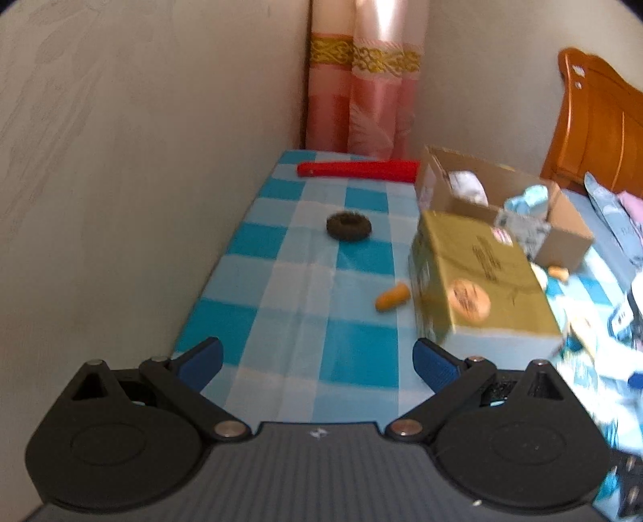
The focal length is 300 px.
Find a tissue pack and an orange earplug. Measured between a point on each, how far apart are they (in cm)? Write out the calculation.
Tissue pack: pixel (478, 281), depth ≈ 18.1 cm
Orange earplug: pixel (392, 297), depth ≈ 23.7 cm
Offset across the image ≈ 4.9 cm
Depth offset = 23.7 - 18.1 = 5.6 cm
Total distance = √(offset across the image² + depth offset²) = √(4.9² + 5.6²) = 7.4 cm
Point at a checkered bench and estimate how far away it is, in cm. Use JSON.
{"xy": [281, 289], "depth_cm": 25.1}
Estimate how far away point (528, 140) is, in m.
0.95
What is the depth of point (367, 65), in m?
0.43
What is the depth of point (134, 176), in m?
0.13
